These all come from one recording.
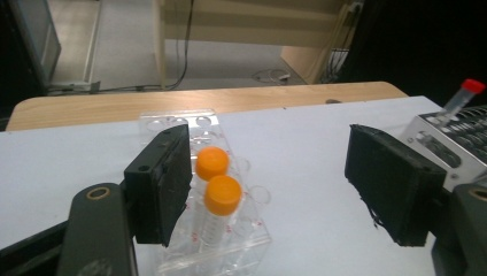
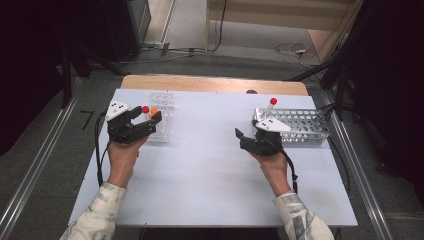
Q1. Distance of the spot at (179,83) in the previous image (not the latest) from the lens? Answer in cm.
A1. 167 cm

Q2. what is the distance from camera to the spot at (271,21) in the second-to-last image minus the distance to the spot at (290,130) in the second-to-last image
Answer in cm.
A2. 112 cm

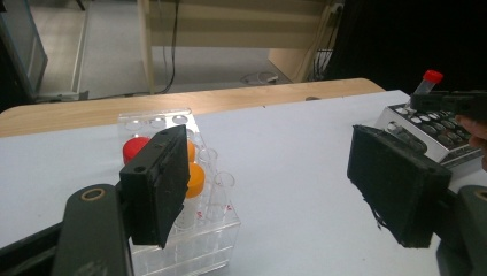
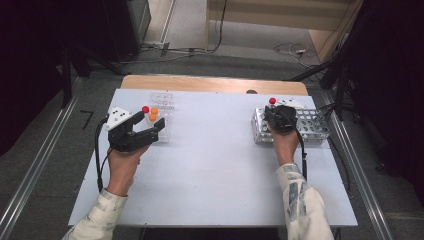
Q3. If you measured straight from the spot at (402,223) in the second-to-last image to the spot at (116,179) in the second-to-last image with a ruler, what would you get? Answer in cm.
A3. 29 cm

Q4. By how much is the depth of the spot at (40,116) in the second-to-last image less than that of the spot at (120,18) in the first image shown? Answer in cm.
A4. 200 cm

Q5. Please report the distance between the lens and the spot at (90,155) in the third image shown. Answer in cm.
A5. 31 cm

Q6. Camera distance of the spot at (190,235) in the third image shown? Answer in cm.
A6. 18 cm

